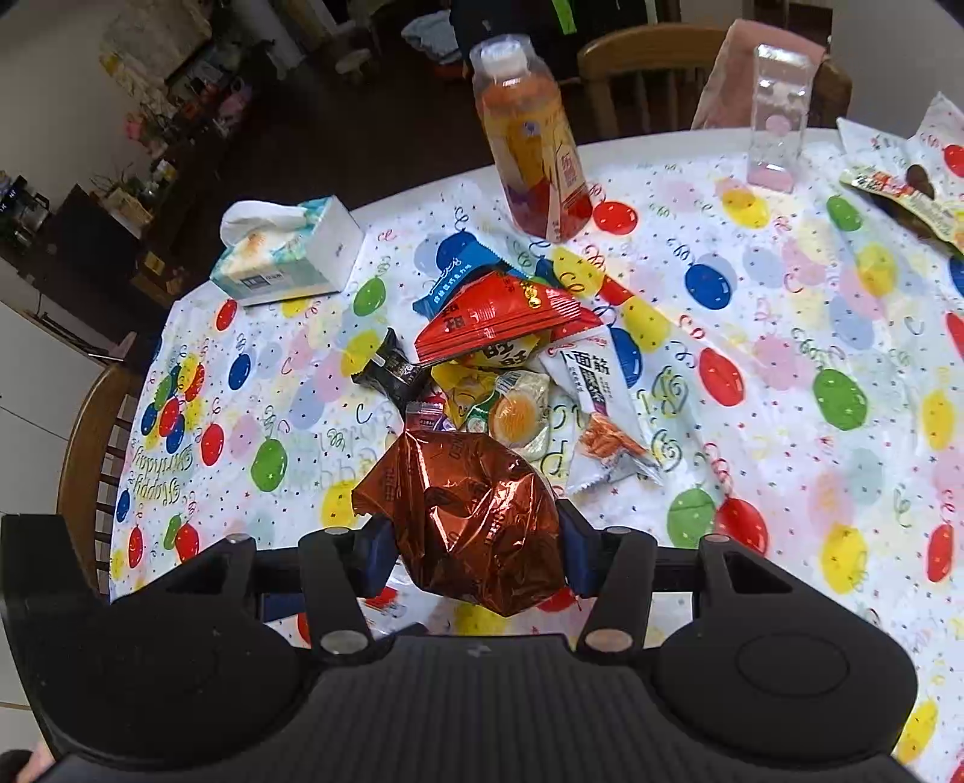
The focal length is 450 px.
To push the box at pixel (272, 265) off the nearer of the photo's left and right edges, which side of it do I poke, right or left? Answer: right
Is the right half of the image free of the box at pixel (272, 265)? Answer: yes
